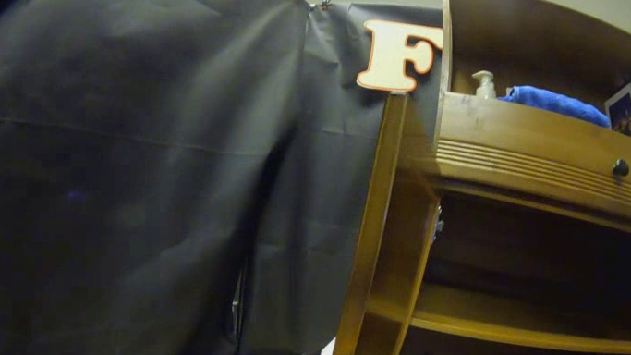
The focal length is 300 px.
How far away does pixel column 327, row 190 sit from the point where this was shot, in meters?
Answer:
0.687 m
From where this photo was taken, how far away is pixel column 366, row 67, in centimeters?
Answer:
74.5 cm
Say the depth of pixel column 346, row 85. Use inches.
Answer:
29.4 in
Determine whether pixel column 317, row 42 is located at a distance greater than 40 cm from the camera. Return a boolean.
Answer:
true
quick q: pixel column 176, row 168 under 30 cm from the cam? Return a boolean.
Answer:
false
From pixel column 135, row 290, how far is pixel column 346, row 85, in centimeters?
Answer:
71.6 cm
